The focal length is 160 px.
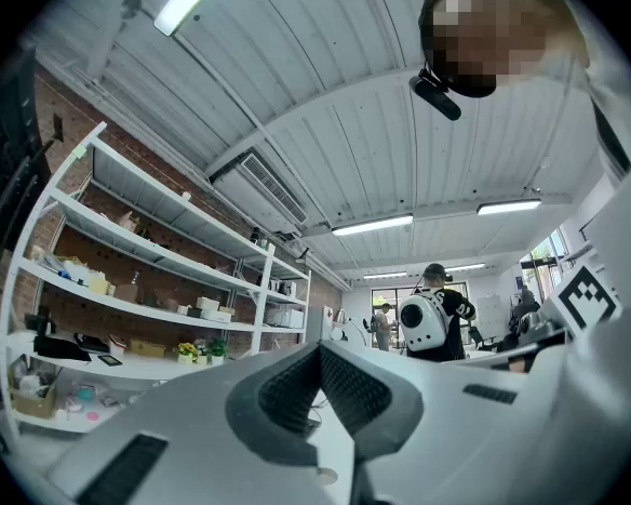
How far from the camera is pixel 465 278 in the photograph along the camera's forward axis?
15.165 ft

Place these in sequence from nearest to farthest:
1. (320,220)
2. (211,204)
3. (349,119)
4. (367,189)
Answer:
(349,119), (211,204), (367,189), (320,220)

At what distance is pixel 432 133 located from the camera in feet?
4.526

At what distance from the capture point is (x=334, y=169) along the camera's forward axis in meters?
2.056

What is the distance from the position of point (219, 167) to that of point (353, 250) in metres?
3.331

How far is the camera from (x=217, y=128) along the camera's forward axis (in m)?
1.529

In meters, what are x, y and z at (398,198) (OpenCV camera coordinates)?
(1.303, -0.873, 2.379)

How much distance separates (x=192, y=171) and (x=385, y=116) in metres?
2.252

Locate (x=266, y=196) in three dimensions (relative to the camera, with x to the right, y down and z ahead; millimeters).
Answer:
(-690, -794, 2210)

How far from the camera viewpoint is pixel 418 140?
1.499 m

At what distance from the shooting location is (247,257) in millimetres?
2159

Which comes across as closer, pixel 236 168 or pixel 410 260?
pixel 236 168

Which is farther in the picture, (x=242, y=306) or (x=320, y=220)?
(x=320, y=220)

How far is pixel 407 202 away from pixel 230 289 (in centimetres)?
298.2

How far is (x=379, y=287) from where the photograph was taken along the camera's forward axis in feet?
17.953

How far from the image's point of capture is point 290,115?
1.264 meters

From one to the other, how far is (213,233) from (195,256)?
468 mm
